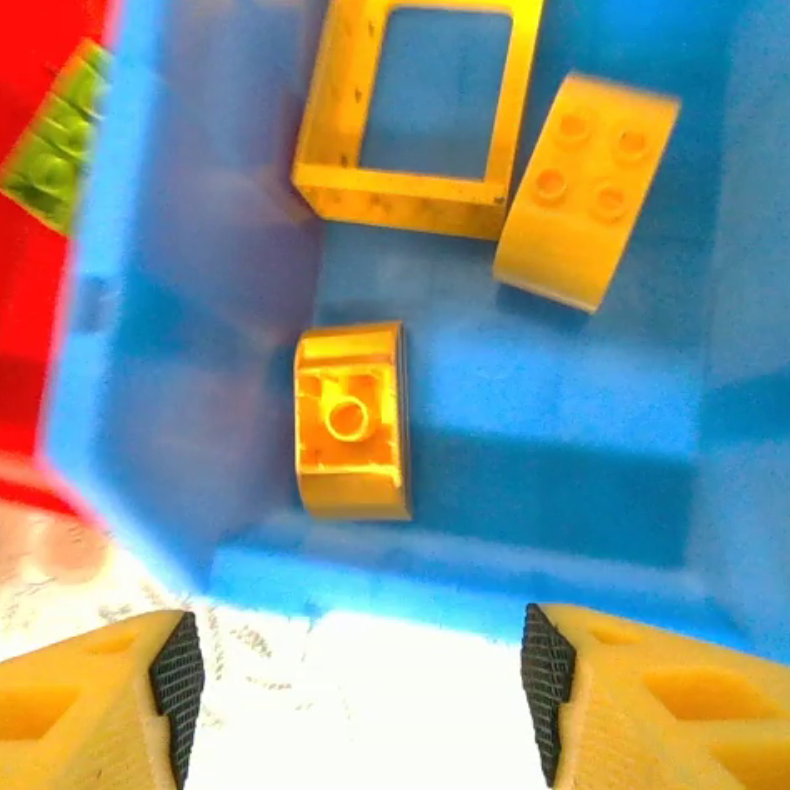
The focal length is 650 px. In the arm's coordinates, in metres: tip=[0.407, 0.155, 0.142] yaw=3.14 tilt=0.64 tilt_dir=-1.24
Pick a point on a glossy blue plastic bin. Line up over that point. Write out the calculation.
Glossy blue plastic bin: pixel (482, 577)
Spot straight below the gripper: (426, 577)
Gap right in the image ≈ 0.013 m
Gap up in the image ≈ -0.001 m
Image right, in the arm's axes = (cos(yaw), sin(yaw)) = (cos(3.14), sin(3.14)) = (-1.000, 0.002)
Image up, in the arm's axes = (-sin(yaw), cos(yaw)) = (-0.002, -1.000)
Move = gap right * image right + gap up * image up = 0.013 * (-1.000, 0.002) + (-0.001) * (-0.002, -1.000) = (-0.013, 0.001) m
Target = tip + move = (0.407, 0.155) + (-0.013, 0.001) = (0.394, 0.156) m
Distance to move = sqrt((-0.013)^2 + 0.001^2) = 0.013 m
Lined up before the move (within 0.02 m)? 0.013 < 0.02, so yes
